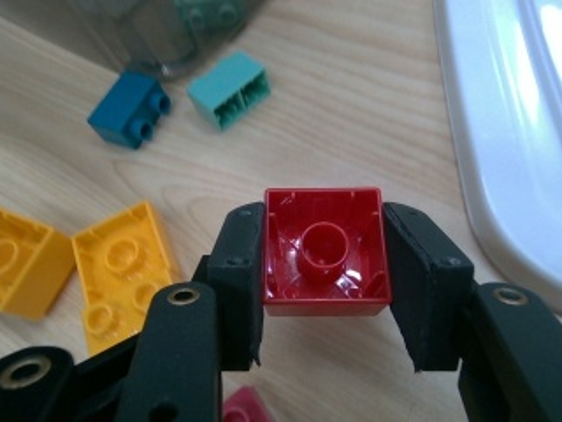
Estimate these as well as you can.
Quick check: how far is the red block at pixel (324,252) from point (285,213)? about 0.6 in
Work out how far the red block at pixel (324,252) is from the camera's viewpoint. about 4.0 in
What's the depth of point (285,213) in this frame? about 4.1 in
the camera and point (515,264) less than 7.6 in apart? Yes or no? yes
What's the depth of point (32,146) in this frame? about 7.5 in
